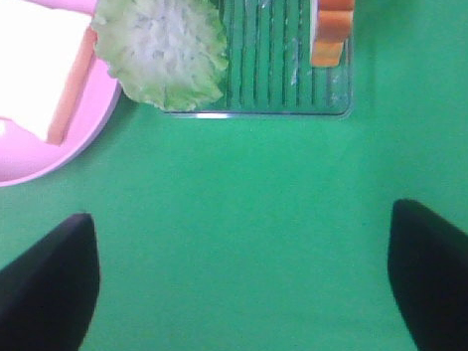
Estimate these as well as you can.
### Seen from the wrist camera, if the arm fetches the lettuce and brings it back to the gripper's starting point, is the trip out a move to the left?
yes

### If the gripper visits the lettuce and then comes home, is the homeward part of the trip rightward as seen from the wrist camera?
yes

